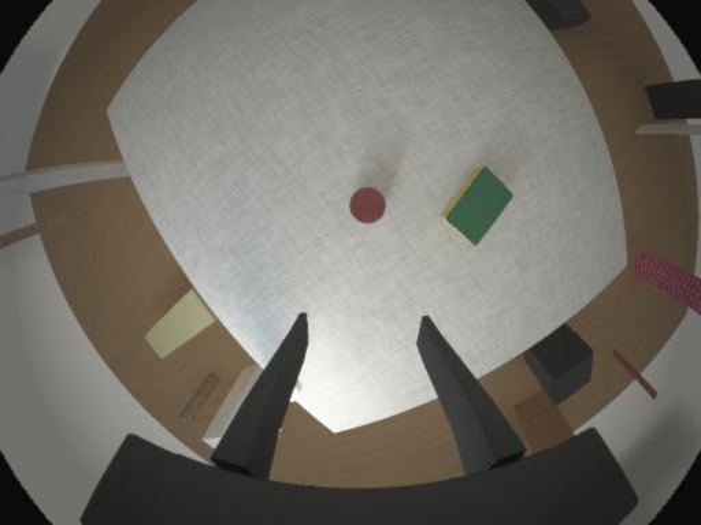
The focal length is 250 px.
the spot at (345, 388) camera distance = 0.54 m
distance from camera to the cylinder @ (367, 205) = 0.36 m
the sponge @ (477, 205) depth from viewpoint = 0.35 m
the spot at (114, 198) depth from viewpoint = 1.39 m
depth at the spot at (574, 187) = 0.35 m
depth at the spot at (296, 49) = 0.32 m
